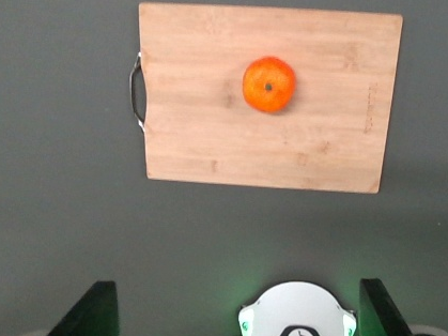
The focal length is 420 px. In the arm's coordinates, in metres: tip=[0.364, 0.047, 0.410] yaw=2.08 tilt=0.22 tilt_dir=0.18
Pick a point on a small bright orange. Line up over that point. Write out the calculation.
Small bright orange: at (268, 84)
Going straight down, the gripper lands at: (279, 108)
Offset right in the image ≈ -0.011 m
Offset up in the image ≈ 0.040 m
Image right, in the arm's axes = (cos(yaw), sin(yaw)) = (cos(2.08), sin(2.08)) = (-0.487, 0.873)
Image up, in the arm's axes = (-sin(yaw), cos(yaw)) = (-0.873, -0.487)
Move = offset right × image right + offset up × image up = -0.011 × (-0.487, 0.873) + 0.040 × (-0.873, -0.487) = (-0.030, -0.029) m
Goal = tip + move = (0.364, 0.047) + (-0.030, -0.029) = (0.334, 0.018) m
Distance to move = √((-0.030)² + (-0.029)²) = 0.042 m
Lined up before the move (within 0.02 m)? 0.042 ≥ 0.02, so no
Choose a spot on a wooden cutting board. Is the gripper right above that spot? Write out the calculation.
Wooden cutting board: at (323, 144)
Going straight down, the gripper lands at: (279, 108)
Offset right in the image ≈ 0.058 m
Offset up in the image ≈ -0.051 m
Image right, in the arm's axes = (cos(yaw), sin(yaw)) = (cos(2.08), sin(2.08)) = (-0.487, 0.873)
Image up, in the arm's axes = (-sin(yaw), cos(yaw)) = (-0.873, -0.487)
Move = offset right × image right + offset up × image up = 0.058 × (-0.487, 0.873) + (-0.051) × (-0.873, -0.487) = (0.016, 0.075) m
Goal = tip + move = (0.364, 0.047) + (0.016, 0.075) = (0.380, 0.122) m
Distance to move = √(0.016² + 0.075²) = 0.077 m
Lined up (within 0.02 m)? 0.077 ≥ 0.02, so no
